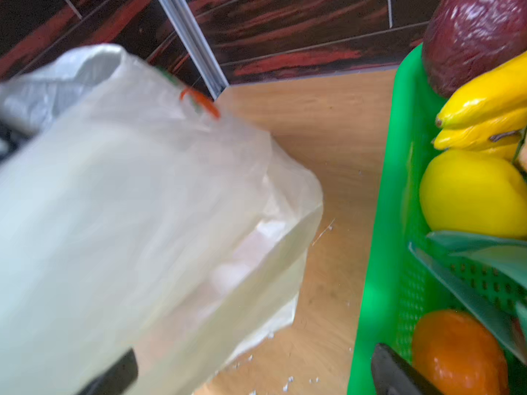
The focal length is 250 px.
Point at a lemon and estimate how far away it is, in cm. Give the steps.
Pixel: (476, 195)
Edges: (476, 233), (485, 153)
Size in the image = √((485 - 476)² + (233 - 153)²) = 81 px
Physical size ≈ 5.7 cm
Depth = focal length · physical size / size in the image = 250 · 5.7 / 81 = 17.6 cm
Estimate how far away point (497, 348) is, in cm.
14.1
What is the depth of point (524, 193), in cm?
16.8
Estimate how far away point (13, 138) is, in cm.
11.9
